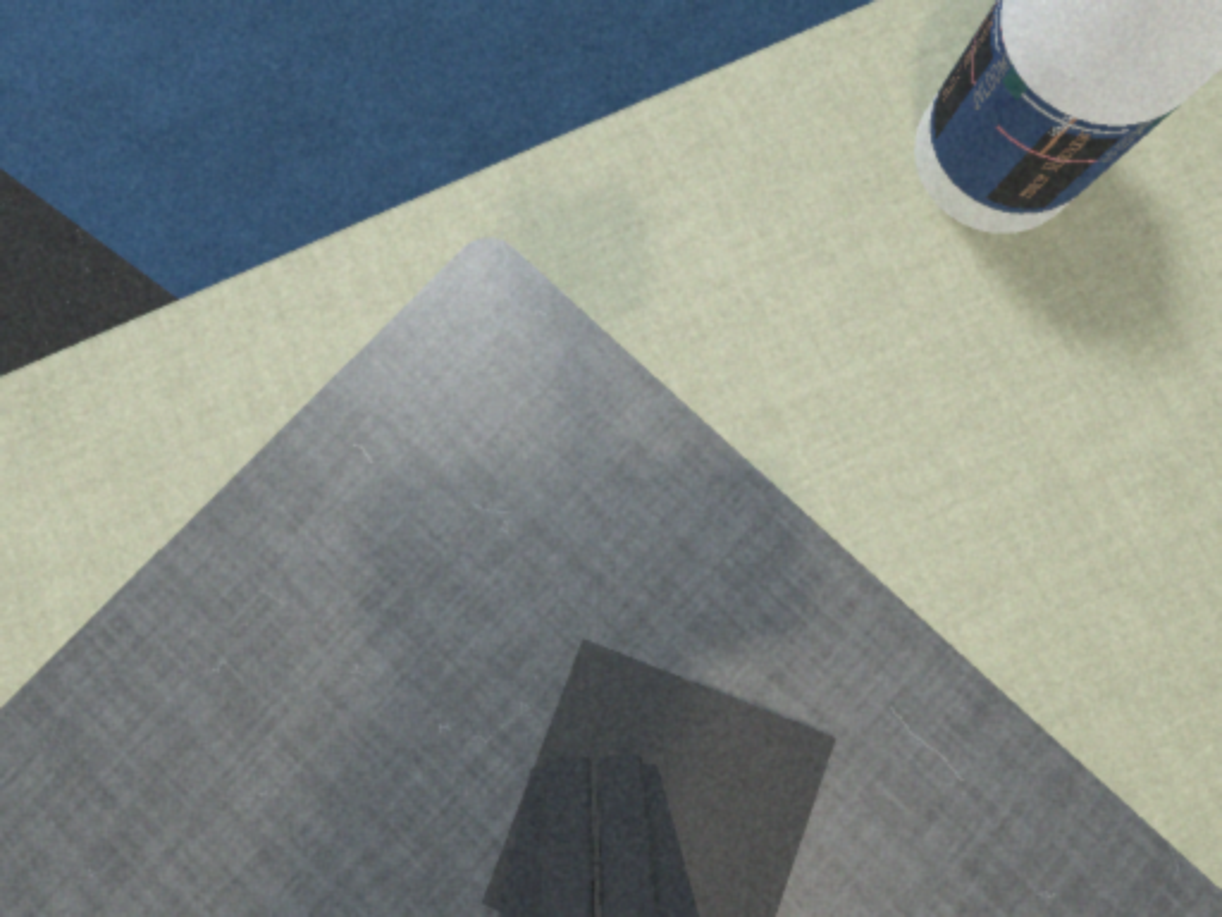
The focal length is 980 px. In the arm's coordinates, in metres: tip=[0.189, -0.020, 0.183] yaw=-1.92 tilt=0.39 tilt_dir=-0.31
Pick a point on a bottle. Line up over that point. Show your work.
Bottle: pixel (1058, 101)
Going straight down, the gripper lands at: (601, 703)
Offset right in the image ≈ 0.114 m
Offset up in the image ≈ 0.144 m
Image right, in the arm's axes = (cos(yaw), sin(yaw)) = (cos(-1.92), sin(-1.92)) = (-0.342, -0.940)
Image up, in the arm's axes = (-sin(yaw), cos(yaw)) = (0.940, -0.342)
Move = offset right * image right + offset up * image up = 0.114 * (-0.342, -0.940) + 0.144 * (0.940, -0.342) = (0.096, -0.156) m
Goal = tip + move = (0.189, -0.020) + (0.096, -0.156) = (0.285, -0.176) m
Length of the move = sqrt(0.096^2 + (-0.156)^2) = 0.183 m
Lined up before the move (within 0.02 m)? 0.183 >= 0.02, so no
